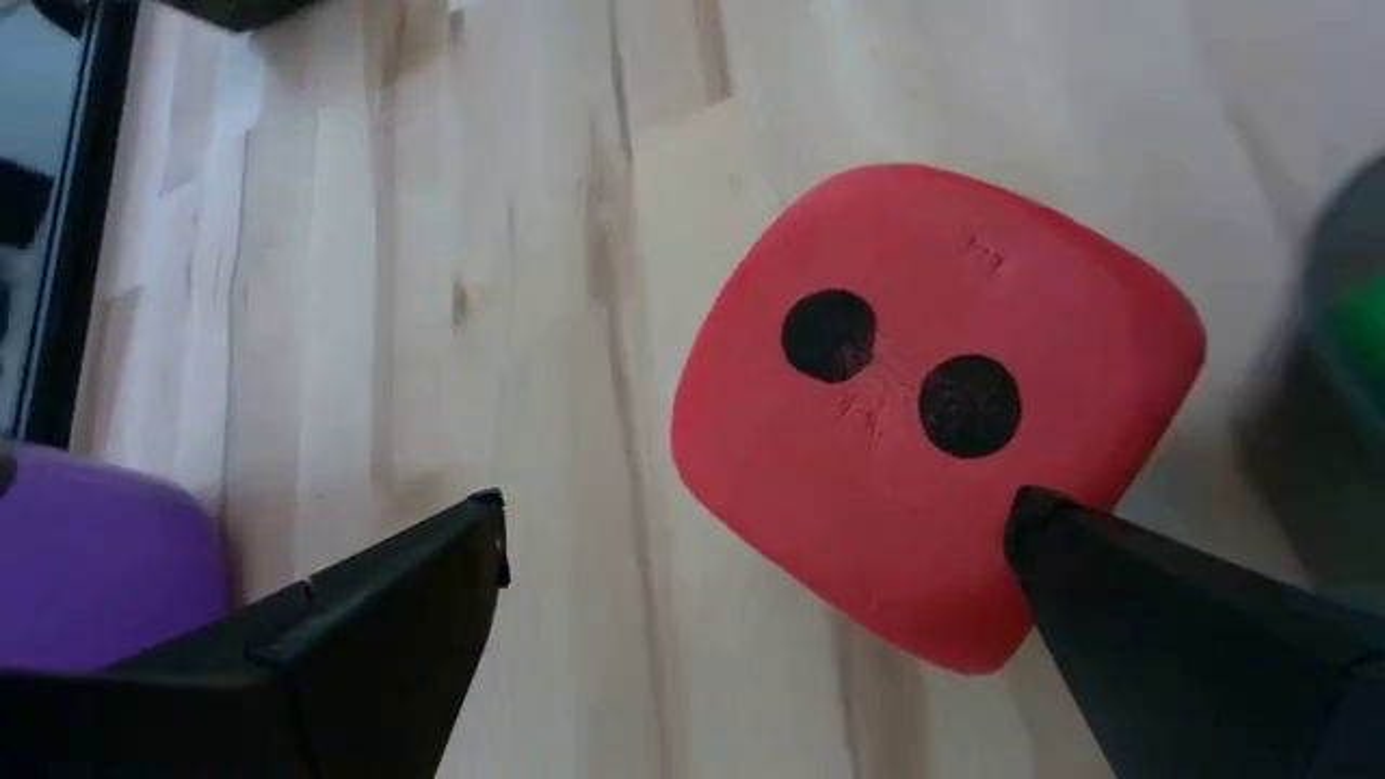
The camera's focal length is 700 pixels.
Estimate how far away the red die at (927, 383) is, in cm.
11.7
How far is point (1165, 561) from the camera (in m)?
0.079
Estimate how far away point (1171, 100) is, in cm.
18.8
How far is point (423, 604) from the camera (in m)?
0.080
